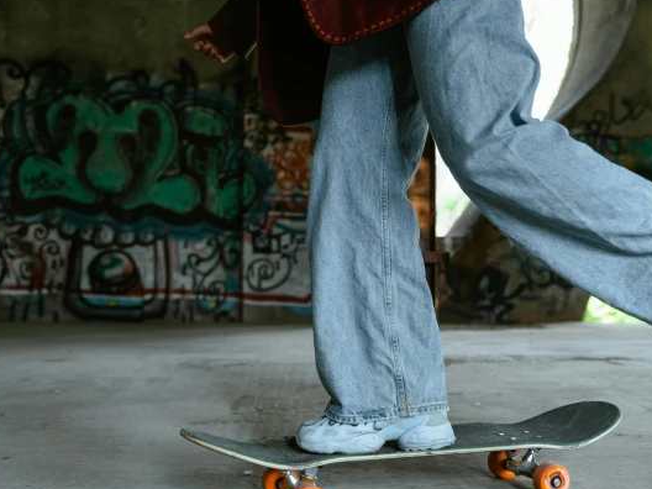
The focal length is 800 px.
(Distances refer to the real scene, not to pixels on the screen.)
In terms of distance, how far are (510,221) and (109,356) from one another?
3.76 metres

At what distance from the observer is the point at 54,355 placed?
4.89 meters

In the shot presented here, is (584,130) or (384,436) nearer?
(384,436)

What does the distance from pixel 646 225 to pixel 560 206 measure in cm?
15

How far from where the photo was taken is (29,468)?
186cm

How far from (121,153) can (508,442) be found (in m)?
8.58

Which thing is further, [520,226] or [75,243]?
[75,243]

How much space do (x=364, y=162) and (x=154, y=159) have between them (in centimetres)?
827

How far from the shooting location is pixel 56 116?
9566 millimetres

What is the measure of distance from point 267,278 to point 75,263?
222 cm

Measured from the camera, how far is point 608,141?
32.2ft

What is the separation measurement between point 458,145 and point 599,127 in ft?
29.7

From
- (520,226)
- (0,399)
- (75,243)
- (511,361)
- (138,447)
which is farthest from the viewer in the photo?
(75,243)

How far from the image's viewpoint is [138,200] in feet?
31.4

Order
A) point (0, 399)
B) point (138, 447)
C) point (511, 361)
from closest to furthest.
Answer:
point (138, 447) → point (0, 399) → point (511, 361)

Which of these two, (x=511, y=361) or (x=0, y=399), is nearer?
(x=0, y=399)

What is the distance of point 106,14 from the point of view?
9.71 meters

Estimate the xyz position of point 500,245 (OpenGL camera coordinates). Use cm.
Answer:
(216, -1, -973)

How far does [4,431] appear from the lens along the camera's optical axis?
235 cm

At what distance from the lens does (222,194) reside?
963cm

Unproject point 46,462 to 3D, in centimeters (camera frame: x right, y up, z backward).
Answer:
(-66, -52, -193)

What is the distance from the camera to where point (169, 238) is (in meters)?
9.56

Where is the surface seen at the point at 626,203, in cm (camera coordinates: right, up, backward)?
(52, 7, -135)
